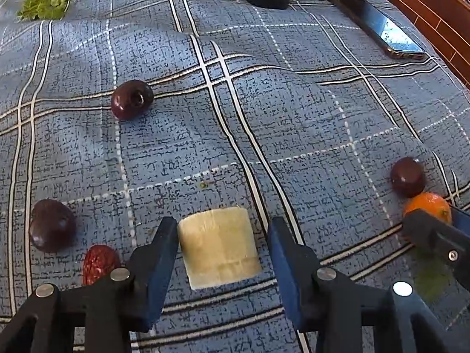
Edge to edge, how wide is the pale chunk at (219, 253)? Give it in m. My estimate is 0.031 m.
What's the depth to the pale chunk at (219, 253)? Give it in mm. 97 mm, roughly.
